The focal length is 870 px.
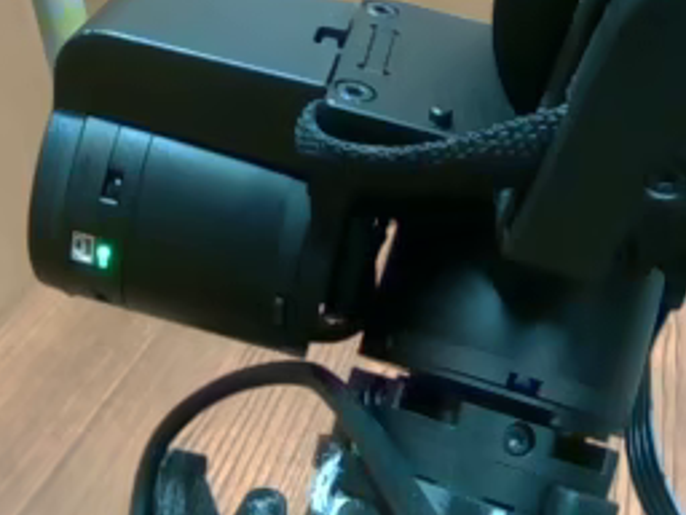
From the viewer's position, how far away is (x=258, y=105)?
0.497 ft

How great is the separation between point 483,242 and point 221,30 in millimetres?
61

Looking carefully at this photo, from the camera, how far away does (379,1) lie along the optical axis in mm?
174

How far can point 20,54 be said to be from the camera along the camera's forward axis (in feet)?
2.68

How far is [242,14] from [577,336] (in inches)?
3.31

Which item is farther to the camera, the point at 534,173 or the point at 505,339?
the point at 505,339

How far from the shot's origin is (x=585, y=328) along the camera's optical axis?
15.6 cm

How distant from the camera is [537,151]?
126 mm

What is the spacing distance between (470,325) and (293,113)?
1.94 inches

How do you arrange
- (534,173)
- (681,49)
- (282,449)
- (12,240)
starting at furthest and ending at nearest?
(12,240) → (282,449) → (534,173) → (681,49)

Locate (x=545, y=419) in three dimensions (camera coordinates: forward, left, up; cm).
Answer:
(15.5, -3.6, -2.8)

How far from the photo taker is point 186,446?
680mm

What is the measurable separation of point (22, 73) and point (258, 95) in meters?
0.75

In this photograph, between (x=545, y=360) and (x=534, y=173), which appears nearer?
(x=534, y=173)

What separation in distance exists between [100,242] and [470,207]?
69mm

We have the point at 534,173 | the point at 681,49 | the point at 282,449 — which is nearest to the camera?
the point at 681,49

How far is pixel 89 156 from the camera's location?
15.9cm

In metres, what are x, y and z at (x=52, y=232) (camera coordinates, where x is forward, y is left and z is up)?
(0.164, 0.055, 0.005)

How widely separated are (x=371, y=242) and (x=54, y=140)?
0.203ft

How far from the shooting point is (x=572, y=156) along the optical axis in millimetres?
121

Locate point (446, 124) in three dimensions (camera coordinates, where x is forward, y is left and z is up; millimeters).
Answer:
(145, -17, 22)

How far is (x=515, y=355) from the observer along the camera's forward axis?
0.15m
